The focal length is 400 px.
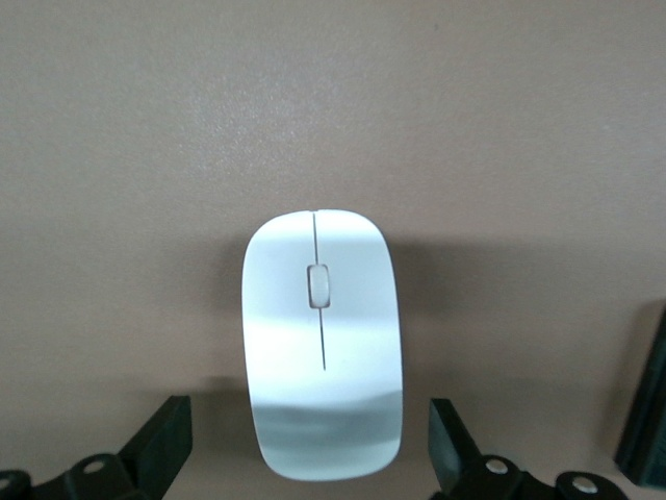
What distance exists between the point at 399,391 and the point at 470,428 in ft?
0.164

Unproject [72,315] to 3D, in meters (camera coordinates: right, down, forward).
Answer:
(-0.111, 0.025, 0.168)

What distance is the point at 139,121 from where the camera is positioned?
15.9 cm

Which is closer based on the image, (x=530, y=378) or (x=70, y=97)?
(x=70, y=97)

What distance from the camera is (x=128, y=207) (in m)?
0.163

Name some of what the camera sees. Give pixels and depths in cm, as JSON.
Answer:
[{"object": "white oval mouse", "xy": [323, 366], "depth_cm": 15.3}]

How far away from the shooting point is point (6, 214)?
0.531ft

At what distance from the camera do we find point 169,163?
0.162m

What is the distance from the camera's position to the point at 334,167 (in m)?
0.165

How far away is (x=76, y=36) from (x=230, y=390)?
154 millimetres

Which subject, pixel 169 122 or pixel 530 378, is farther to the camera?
pixel 530 378

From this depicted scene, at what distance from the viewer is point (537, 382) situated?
0.181m

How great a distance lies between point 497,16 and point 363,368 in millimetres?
149

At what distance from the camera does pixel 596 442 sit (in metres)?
0.186

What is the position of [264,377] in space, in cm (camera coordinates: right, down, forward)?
(-2.7, 4.7, 15.4)

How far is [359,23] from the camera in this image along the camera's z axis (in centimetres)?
15.7

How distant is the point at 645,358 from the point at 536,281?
6.4cm
